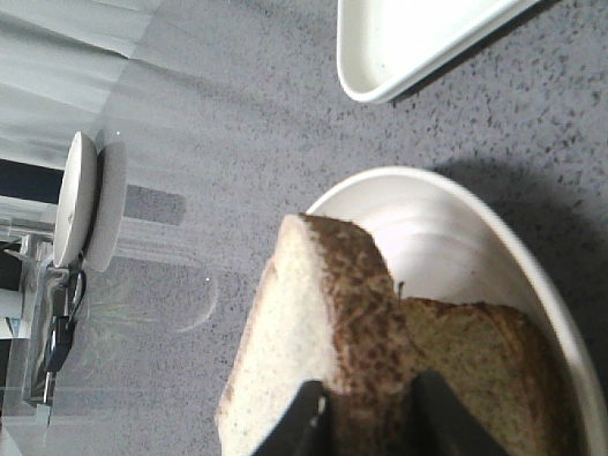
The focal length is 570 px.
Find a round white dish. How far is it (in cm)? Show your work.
Pixel: (81, 170)
Opposite edges: (66, 265), (87, 136)
Size in pixels = √((87 − 66)² + (265 − 136)²) = 131 px
True size ≈ 20.8 cm
Depth = focal length × true size / size in pixels = 570 × 20.8 / 131 = 90.5 cm
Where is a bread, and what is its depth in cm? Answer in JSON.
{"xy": [488, 351], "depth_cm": 14.8}
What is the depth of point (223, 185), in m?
0.392
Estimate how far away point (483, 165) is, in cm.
18.9
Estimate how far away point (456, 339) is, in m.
0.157
